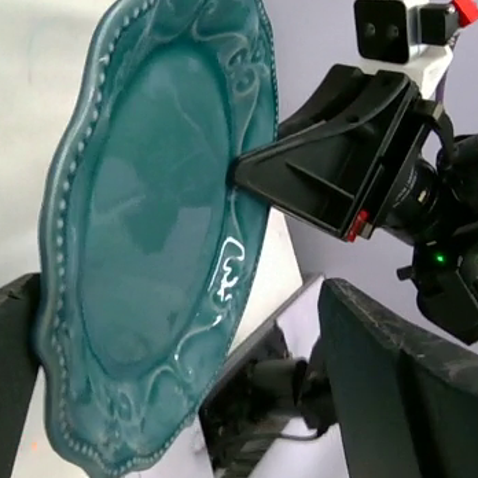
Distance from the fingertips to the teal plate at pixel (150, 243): 6.6 centimetres.
